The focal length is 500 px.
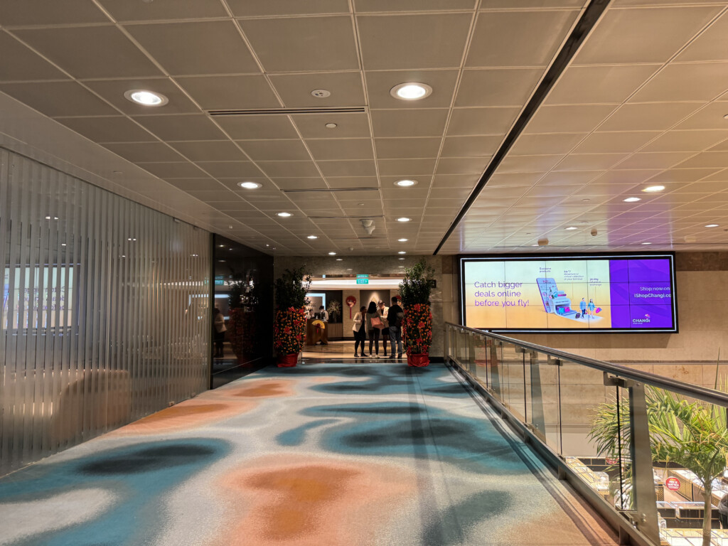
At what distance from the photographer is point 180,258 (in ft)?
25.3

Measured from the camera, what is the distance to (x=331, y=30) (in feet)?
8.45

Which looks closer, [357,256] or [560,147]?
[560,147]

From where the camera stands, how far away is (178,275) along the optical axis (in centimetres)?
763

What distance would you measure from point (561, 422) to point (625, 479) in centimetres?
112

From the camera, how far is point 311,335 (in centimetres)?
1833

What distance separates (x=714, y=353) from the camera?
12461 mm

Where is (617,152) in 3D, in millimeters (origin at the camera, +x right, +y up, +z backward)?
(2364, 1124, -4676)

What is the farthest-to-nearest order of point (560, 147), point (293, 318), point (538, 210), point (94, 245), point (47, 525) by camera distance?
point (293, 318), point (538, 210), point (94, 245), point (560, 147), point (47, 525)

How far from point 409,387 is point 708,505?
6.67m

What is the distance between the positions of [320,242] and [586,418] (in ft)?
25.2

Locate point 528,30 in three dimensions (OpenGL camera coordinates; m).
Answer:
(0.85, 1.26, -2.60)

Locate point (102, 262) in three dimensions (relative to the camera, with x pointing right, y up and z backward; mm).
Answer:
(-2956, 117, -5672)

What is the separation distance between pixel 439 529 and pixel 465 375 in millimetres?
6512

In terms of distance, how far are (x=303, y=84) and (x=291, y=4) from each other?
2.77ft

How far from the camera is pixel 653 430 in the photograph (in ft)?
8.85

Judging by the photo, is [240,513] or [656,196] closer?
[240,513]

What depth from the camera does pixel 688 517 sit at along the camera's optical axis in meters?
2.37

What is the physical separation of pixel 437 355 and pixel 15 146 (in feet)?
33.9

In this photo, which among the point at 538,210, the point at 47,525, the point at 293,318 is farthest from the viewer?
the point at 293,318

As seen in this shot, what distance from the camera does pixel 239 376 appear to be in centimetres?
1017

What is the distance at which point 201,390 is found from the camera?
855 cm

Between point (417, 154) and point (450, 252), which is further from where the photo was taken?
point (450, 252)
